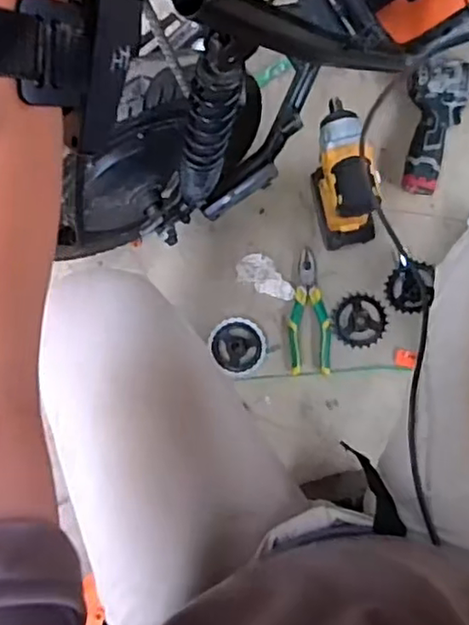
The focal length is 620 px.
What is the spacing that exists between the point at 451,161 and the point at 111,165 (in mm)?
523

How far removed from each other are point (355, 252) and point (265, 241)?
0.140 metres

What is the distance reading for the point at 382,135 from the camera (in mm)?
981

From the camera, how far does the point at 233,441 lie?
508 mm

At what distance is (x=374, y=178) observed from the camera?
742 mm

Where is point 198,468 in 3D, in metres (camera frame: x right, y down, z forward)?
(-0.029, 0.125, 0.498)

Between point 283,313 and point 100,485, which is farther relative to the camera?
point 283,313

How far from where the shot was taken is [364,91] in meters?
0.956

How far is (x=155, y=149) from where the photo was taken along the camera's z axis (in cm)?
75.1

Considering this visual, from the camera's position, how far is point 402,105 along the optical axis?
0.999 m

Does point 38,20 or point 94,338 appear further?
point 94,338

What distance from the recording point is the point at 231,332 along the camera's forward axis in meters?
0.984

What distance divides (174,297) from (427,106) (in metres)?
0.485

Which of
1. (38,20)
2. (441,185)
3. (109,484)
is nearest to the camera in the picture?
(38,20)

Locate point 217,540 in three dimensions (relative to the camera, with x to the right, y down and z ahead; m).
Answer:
(-0.014, 0.184, 0.505)

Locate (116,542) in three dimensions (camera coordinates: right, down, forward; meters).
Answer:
(-0.097, 0.189, 0.512)

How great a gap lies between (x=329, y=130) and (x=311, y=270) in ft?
0.906

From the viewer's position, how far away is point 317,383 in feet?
3.188

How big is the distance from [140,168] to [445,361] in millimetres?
441

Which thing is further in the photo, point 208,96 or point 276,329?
point 276,329

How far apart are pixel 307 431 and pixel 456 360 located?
475 millimetres

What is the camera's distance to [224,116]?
1.888 ft

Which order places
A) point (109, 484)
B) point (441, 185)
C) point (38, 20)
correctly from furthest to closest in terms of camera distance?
point (441, 185) > point (109, 484) > point (38, 20)
